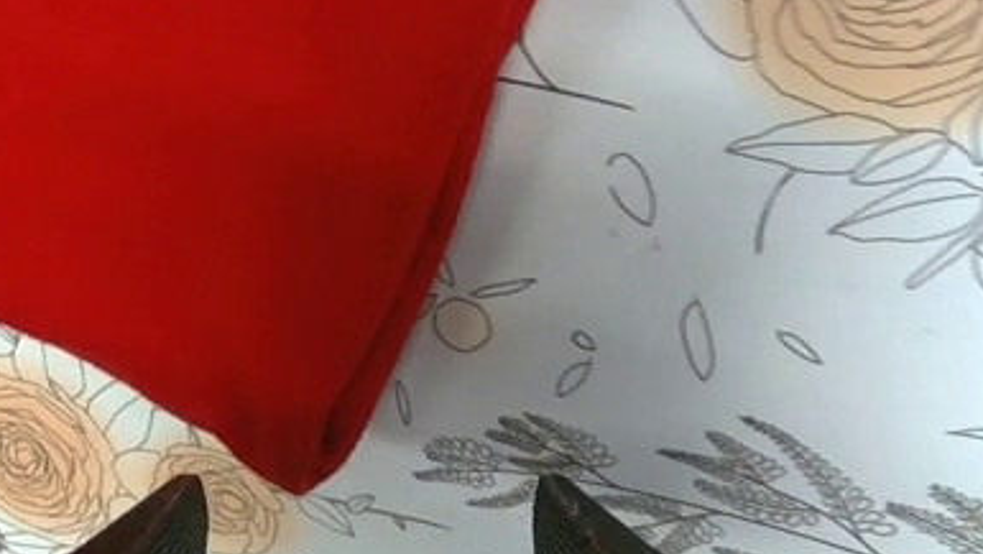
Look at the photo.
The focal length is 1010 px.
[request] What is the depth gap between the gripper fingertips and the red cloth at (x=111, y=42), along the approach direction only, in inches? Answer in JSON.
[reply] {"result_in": 1.8}
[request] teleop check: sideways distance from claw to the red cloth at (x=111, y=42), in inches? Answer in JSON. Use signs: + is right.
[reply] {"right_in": -1.4}
